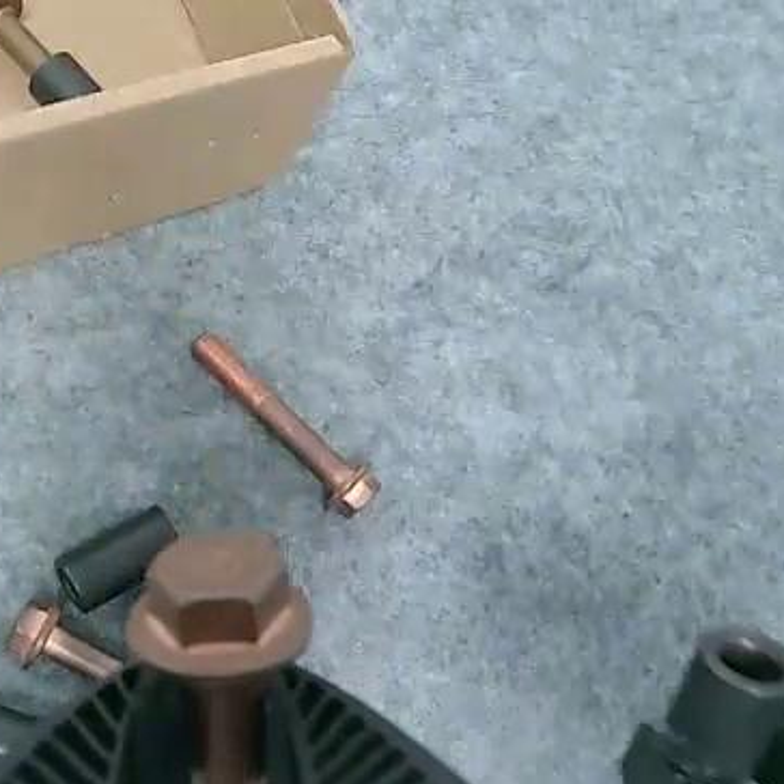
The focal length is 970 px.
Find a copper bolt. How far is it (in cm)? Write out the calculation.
Pixel: (352, 485)
Opposite edges: (200, 338), (368, 506)
Span in the image = √((368 - 200)² + (506 - 338)²) = 238 px
Physical span ≈ 7.6 cm
Depth = focal length × physical span / span in the image = 970 × 7.6 / 238 = 31.0 cm
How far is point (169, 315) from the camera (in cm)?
31.7
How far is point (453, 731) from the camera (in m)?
0.307
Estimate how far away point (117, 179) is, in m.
0.285
